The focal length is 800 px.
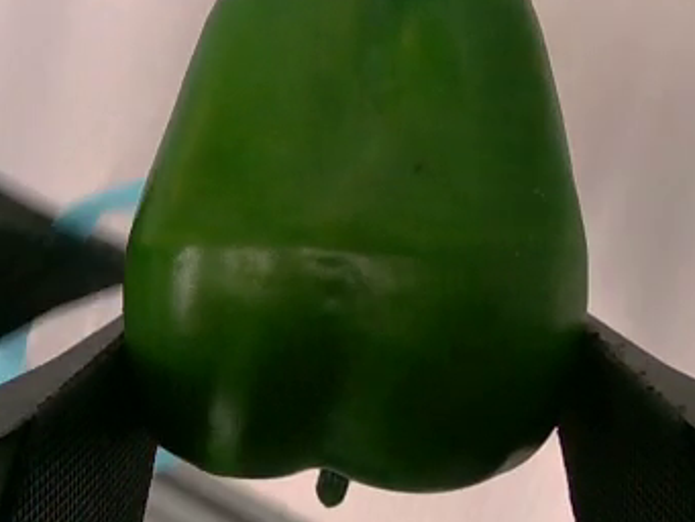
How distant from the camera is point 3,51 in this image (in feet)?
2.019

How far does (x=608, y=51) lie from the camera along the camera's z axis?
386 millimetres

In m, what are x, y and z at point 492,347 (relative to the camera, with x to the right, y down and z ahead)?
(0.020, 0.012, 0.110)

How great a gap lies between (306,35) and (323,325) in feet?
0.141

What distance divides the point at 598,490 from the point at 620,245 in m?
0.273

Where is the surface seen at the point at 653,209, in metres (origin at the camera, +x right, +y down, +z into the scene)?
(0.143, -0.024, 0.370)

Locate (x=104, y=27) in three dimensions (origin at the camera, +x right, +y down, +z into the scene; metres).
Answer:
(-0.171, -0.165, 0.561)

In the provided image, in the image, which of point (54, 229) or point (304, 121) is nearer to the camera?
point (304, 121)

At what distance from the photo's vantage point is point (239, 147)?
11.2 centimetres

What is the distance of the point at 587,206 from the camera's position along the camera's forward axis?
15.16 inches

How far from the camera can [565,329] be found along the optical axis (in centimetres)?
11.9

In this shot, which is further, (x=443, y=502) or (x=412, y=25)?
(x=443, y=502)

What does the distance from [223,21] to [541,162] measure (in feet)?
0.179

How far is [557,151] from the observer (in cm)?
12.4

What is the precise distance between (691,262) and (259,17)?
0.296 meters

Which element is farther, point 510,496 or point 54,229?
point 510,496

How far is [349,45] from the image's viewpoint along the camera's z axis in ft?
0.381

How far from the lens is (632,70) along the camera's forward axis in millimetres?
379

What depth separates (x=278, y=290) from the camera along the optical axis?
106 mm

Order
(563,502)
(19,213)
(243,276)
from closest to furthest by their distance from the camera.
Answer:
(243,276), (19,213), (563,502)

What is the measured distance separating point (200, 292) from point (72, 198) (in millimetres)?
490

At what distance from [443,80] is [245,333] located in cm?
4.7

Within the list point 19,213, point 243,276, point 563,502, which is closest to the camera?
point 243,276
